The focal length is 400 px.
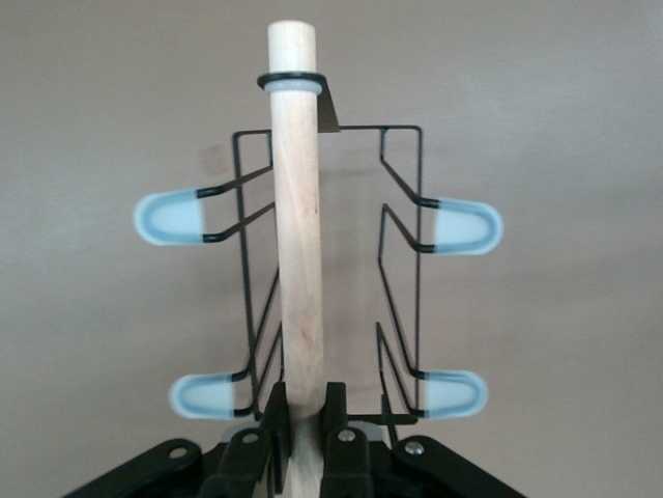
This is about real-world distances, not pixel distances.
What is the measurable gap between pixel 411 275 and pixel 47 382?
16.96 inches

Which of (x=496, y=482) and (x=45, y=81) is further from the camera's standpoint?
(x=45, y=81)

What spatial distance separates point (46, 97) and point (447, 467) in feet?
1.656

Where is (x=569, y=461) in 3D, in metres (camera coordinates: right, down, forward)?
(0.264, 0.234, 0.449)

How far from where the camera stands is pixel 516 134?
40.7 centimetres

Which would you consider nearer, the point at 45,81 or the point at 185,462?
the point at 185,462

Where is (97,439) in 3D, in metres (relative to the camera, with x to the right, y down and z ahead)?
(-0.276, 0.216, 0.463)

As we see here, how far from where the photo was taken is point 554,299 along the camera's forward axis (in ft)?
1.399

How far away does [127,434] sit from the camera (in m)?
0.461

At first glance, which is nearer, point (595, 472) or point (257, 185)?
point (257, 185)

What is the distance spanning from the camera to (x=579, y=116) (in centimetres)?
40.2

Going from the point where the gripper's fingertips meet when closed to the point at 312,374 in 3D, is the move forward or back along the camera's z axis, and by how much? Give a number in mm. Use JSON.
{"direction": "back", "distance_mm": 32}

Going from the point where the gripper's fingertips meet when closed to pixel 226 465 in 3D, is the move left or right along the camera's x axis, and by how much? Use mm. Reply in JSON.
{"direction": "left", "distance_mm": 18}

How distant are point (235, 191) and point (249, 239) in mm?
52

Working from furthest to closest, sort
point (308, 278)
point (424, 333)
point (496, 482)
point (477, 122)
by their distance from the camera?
point (424, 333), point (477, 122), point (308, 278), point (496, 482)

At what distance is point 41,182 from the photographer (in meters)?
0.427

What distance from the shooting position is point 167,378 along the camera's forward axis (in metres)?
0.451

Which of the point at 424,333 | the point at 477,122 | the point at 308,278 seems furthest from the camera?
the point at 424,333

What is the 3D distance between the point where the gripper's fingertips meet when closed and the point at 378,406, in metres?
0.309

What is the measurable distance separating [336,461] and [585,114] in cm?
43.7

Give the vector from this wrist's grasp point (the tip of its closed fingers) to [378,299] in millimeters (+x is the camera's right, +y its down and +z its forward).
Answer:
(57, -13, 268)

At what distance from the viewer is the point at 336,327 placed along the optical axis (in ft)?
1.436

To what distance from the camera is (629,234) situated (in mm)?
415

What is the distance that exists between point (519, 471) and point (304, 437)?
42.7cm

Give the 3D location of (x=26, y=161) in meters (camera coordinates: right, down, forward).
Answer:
(-0.329, -0.098, 0.424)

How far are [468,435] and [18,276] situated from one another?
53.3 cm

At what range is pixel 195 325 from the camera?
44.2 centimetres
